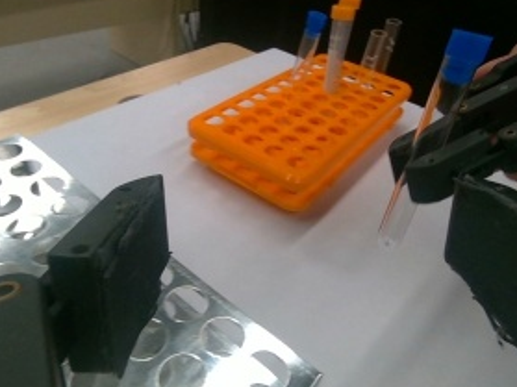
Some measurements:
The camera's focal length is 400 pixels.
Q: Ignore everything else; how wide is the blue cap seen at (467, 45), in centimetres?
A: 1.6 centimetres
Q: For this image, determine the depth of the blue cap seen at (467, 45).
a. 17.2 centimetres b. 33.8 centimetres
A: a
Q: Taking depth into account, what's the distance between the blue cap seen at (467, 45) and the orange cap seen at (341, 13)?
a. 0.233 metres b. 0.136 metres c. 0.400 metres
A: a
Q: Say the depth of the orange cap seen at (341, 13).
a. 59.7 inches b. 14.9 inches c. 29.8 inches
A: b
